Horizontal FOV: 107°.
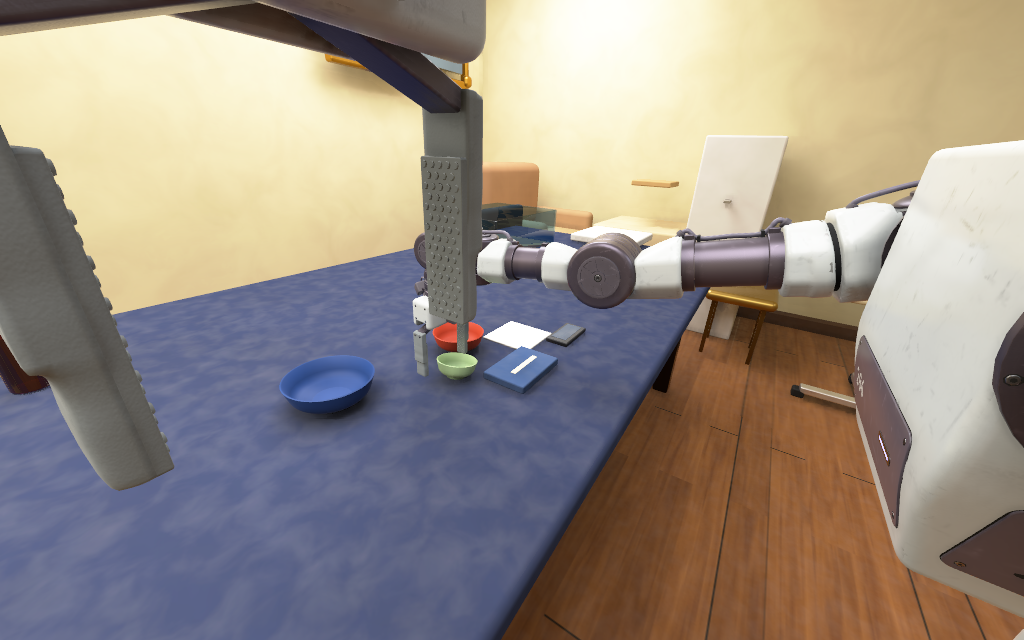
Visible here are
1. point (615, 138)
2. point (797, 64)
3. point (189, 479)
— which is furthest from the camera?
point (615, 138)

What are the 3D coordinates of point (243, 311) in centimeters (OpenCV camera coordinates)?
(-75.2, -2.4, 106.5)

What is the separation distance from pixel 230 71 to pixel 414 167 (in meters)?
1.504

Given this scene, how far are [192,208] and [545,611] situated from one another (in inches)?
108.49

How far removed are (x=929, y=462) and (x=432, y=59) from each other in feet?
12.750

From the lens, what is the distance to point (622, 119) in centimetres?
338.4

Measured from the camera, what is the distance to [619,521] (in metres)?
1.355

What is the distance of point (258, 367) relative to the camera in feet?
2.629

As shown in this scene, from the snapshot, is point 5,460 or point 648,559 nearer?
point 5,460

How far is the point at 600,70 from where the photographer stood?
3359 millimetres

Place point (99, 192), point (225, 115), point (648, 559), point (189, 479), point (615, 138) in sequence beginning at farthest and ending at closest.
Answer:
point (615, 138) → point (225, 115) → point (99, 192) → point (648, 559) → point (189, 479)

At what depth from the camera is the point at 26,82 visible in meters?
1.671

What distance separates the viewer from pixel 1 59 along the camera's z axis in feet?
5.266

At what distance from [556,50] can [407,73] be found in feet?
13.718

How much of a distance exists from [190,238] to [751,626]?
10.427 feet

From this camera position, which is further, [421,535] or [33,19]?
[421,535]

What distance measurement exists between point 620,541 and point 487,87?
4.240 meters

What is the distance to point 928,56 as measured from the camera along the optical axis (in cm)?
233.3

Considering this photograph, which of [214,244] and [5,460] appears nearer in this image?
[5,460]

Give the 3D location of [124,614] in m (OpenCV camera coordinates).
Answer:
(-0.383, 0.291, 0.376)

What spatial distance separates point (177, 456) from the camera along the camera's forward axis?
0.567 meters

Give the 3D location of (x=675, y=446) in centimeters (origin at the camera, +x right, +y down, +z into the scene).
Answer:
(74.1, 57.3, 172.3)

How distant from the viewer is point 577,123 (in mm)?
3609
